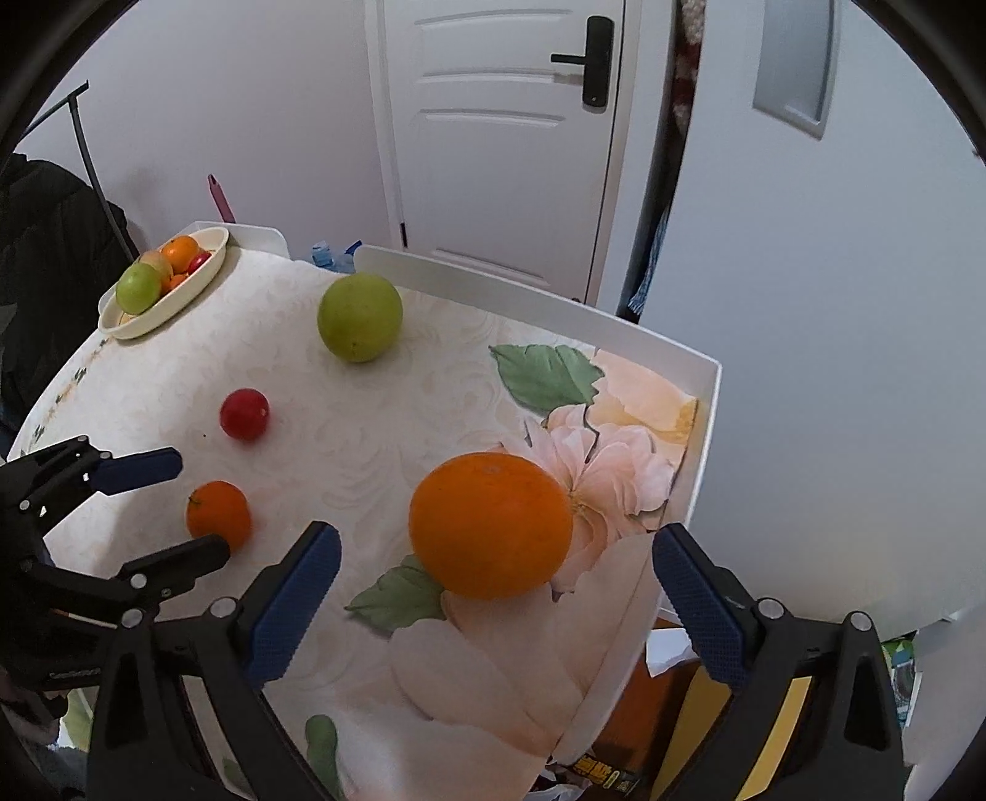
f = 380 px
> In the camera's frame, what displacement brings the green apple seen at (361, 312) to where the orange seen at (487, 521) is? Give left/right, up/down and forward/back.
Right by 2.8 inches, down by 3.6 inches, back by 3.0 inches.
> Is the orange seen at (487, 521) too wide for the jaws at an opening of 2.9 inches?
No.
